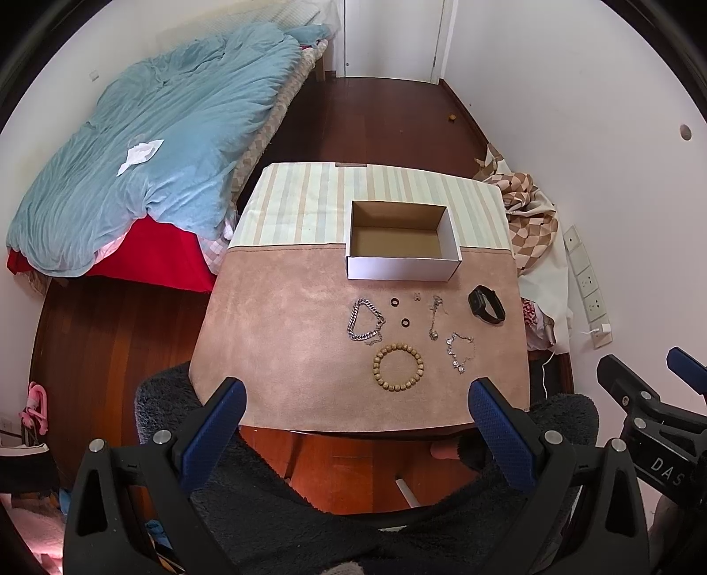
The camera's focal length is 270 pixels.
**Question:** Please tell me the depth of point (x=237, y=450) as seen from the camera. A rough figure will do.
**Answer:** About 32 centimetres.

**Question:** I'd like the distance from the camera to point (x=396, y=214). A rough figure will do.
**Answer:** About 47 centimetres.

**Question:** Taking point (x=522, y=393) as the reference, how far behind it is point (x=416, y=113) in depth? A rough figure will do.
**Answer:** About 116 centimetres.

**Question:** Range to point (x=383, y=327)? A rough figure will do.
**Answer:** About 43 centimetres.

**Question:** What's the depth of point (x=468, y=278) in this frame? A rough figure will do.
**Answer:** About 47 centimetres.

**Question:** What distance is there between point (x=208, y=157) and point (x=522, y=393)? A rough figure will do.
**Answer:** About 75 centimetres.

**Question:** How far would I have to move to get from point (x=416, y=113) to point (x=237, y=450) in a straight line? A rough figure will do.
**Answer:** About 204 centimetres.

